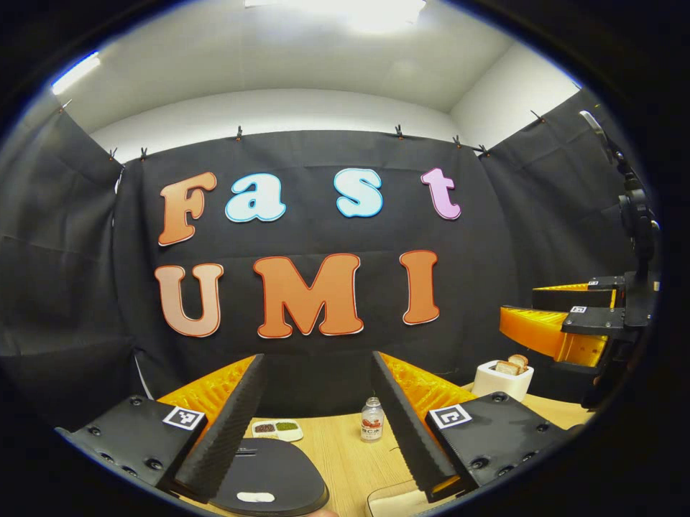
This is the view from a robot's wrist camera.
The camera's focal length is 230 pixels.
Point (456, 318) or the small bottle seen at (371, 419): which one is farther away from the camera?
point (456, 318)
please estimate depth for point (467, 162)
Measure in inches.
36.6 in
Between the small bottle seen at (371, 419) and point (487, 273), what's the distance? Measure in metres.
0.754 m
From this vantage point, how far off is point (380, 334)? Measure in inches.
30.1 in
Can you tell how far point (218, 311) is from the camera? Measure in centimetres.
68.8 cm
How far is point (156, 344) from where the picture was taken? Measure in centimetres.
65.1 cm
